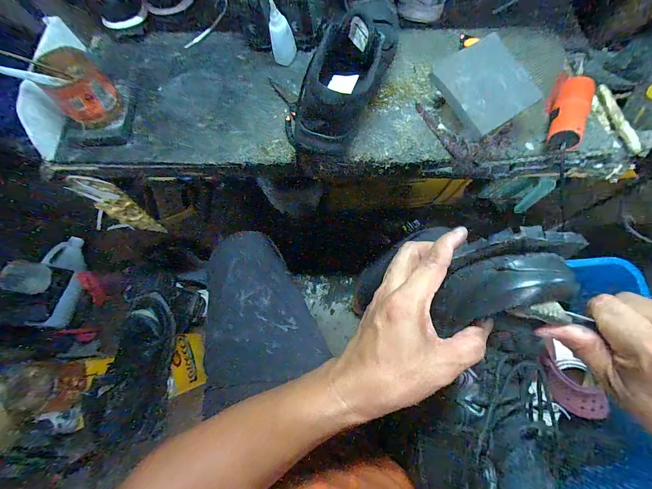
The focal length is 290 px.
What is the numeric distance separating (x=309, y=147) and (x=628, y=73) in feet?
1.734

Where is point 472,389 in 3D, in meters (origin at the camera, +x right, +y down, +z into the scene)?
(0.120, 0.119, 0.237)

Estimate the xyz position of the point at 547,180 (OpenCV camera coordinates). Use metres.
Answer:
(0.372, -0.108, 0.483)

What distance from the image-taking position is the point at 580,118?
409mm

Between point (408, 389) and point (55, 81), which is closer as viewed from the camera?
point (408, 389)

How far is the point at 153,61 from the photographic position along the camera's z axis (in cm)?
50.4

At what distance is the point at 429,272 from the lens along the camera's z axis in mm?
219

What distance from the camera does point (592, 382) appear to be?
0.211 m

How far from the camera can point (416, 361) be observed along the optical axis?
8.19 inches

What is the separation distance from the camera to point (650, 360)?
0.178 metres

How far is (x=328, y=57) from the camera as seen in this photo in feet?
1.647

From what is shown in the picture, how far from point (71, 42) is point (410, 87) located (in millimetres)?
561

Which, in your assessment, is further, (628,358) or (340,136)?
(340,136)

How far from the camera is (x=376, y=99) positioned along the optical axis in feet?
1.541

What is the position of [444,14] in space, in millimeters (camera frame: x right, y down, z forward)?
(215, -417, 523)

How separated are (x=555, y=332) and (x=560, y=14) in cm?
56.8

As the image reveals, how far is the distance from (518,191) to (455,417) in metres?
0.405

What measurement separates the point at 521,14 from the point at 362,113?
34.0 cm

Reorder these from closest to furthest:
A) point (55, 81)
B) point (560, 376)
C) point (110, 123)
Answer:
point (560, 376) < point (55, 81) < point (110, 123)

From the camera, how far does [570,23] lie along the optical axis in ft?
1.584

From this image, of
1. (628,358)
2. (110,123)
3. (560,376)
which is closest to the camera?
(628,358)

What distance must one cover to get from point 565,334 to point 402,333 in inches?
4.77

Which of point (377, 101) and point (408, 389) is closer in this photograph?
point (408, 389)
